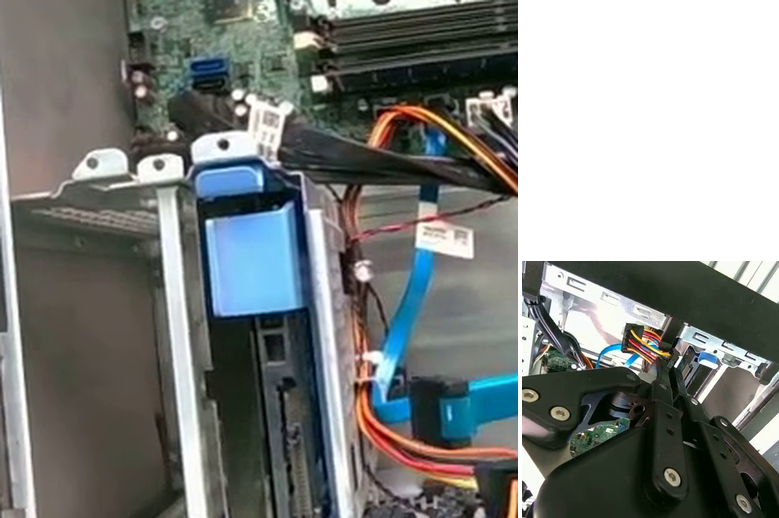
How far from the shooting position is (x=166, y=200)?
20.1 cm

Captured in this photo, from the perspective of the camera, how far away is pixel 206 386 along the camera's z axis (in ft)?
0.653

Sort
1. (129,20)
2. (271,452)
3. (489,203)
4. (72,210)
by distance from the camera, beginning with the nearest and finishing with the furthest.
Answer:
(271,452) < (72,210) < (489,203) < (129,20)

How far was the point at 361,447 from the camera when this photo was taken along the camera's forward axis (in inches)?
9.26

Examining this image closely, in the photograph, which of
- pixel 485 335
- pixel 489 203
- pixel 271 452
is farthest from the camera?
pixel 485 335

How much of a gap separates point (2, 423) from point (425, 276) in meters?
0.154

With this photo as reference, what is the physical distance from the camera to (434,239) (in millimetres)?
277

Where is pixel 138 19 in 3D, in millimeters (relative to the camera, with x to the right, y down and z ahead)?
(-55, -112, 352)

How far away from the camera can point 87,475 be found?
0.874 feet

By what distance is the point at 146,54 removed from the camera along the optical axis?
13.52 inches

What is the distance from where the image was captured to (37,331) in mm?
253

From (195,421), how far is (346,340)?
2.14 inches

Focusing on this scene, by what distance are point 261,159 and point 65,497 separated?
13.4 centimetres

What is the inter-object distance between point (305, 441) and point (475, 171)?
5.10 inches

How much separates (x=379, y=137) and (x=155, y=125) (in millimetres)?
113

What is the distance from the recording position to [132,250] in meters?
0.339

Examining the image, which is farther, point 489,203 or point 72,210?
point 489,203

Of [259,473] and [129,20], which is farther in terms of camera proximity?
[129,20]

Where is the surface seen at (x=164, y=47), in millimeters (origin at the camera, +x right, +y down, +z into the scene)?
(-43, -99, 349)

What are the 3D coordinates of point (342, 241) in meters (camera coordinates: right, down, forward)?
(0.031, -0.006, 0.263)

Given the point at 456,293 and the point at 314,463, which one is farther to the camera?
the point at 456,293

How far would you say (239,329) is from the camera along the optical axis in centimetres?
19.7

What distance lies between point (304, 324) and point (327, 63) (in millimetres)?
158
